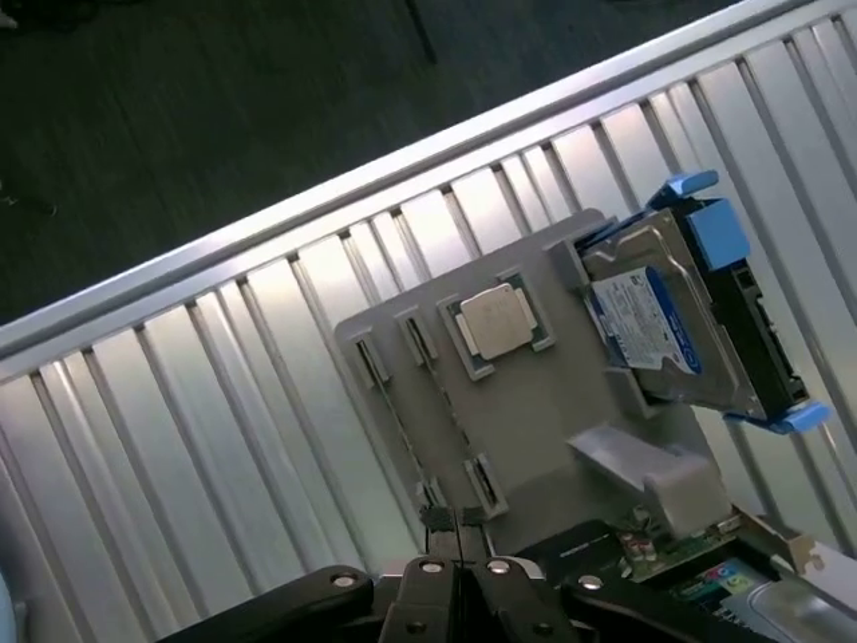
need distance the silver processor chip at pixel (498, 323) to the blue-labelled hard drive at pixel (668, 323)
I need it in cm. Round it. approximately 12 centimeters
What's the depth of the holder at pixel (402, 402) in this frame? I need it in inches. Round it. approximately 14 inches
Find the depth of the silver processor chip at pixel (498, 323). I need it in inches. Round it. approximately 14 inches
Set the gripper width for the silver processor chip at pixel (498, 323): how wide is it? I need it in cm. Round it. approximately 5 centimeters
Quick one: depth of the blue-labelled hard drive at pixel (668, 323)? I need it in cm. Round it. approximately 26 centimeters
